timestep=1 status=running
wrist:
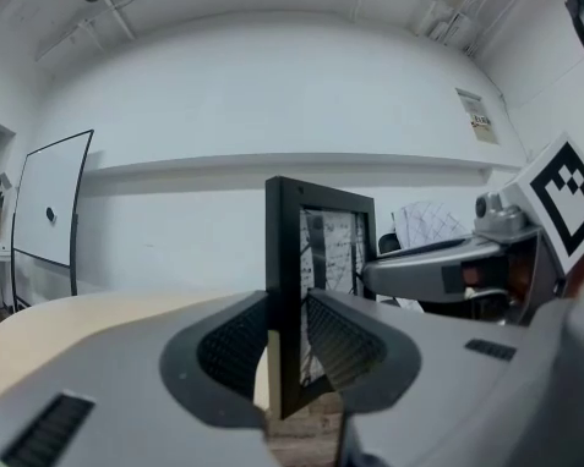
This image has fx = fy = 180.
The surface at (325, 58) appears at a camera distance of 91.4 cm.
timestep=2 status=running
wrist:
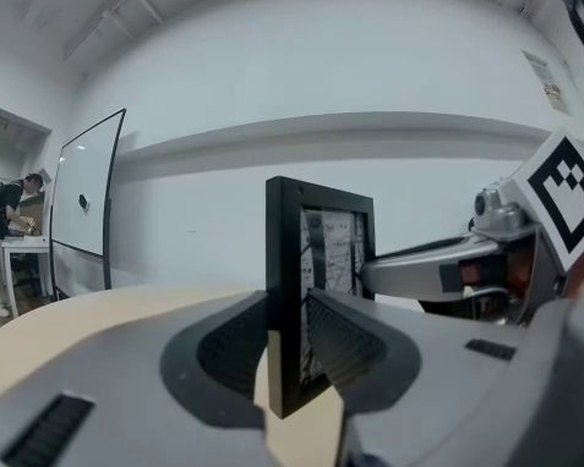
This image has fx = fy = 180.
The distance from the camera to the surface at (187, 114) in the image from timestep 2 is 77.3 cm.
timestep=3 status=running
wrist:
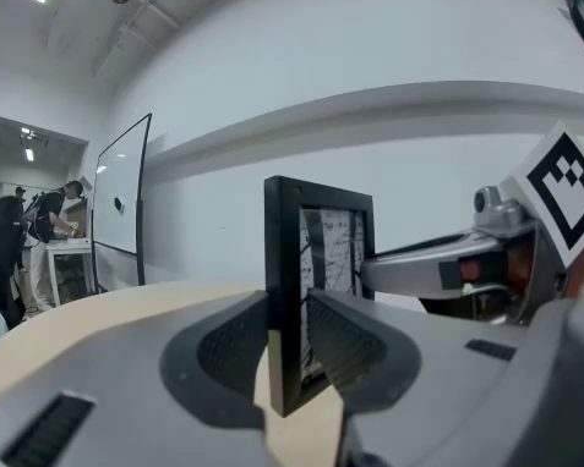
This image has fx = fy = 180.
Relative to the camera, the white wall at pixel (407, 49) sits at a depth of 42.6 cm.
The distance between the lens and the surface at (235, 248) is 97.4 cm.
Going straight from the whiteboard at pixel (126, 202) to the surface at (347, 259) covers 137.1 cm.
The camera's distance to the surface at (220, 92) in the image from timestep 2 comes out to 73.3 cm.
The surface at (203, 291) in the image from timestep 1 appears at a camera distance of 95.8 cm.
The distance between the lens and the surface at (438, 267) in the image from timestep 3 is 9.9 cm.
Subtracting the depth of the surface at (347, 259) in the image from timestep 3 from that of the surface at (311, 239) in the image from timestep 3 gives -2.1 cm.
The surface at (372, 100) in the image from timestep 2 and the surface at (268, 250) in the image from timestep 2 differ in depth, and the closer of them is the surface at (268, 250) in the image from timestep 2.
